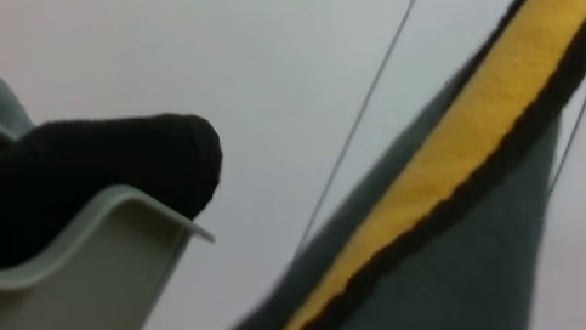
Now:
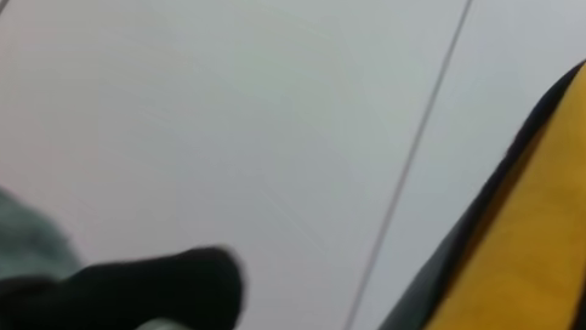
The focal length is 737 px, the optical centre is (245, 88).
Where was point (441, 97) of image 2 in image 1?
[421, 4]
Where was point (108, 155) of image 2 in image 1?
[68, 31]
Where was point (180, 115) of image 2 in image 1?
out of view
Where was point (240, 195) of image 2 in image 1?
[207, 87]
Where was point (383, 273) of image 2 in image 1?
[346, 178]
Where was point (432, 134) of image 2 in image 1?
[409, 41]
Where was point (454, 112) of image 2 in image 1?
[433, 20]
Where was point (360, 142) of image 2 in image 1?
[336, 43]
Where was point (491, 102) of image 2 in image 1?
[471, 14]
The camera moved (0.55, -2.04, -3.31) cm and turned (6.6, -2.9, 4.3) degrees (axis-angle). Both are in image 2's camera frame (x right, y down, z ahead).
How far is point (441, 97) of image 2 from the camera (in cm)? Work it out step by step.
Match in image 1: (421, 4)
Lens distortion: small
With the camera's turn undone = (421, 4) rotated by (-6.6, 2.9, -4.3) degrees = (456, 74)
Disparity in y = 74 − 97 = -23 px
Pixels from centre = 74 − 88 = -14 px
Depth = (focal length × move down − pixels from centre × move ahead) ÷ disparity = (737 × (-2.04) − (-14) × (-3.31)) ÷ (-23) = (-1503.48 − 46.34) ÷ (-23) = -1549.82 ÷ (-23) = 67.4 cm
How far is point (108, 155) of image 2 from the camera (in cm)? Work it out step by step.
Match in image 1: (68, 31)
Lens distortion: small
With the camera's turn undone = (68, 31) rotated by (-6.6, 2.9, -4.3) degrees = (107, 128)
Disparity in y = 128 − 155 = -27 px
Pixels from centre = 128 − 88 = 40 px
Depth = (focal length × move down − pixels from centre × move ahead) ÷ disparity = (737 × (-2.04) − 40 × (-3.31)) ÷ (-27) = (-1503.48 − (-132.4)) ÷ (-27) = -1371.08 ÷ (-27) = 50.8 cm
